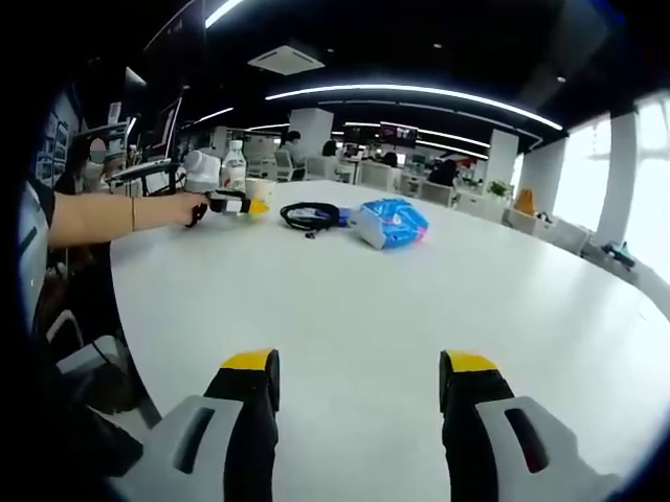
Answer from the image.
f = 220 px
Query: quick q: the spot at (292, 87) under 160 centimeters from the cam?
Result: no
Query: In this image, which is closer: the spot at (468, 88) or the spot at (171, 280)?
Result: The spot at (171, 280) is closer.
Query: How much distance separates the camera from the spot at (461, 228)?
Result: I'd estimate 67.1 centimeters.
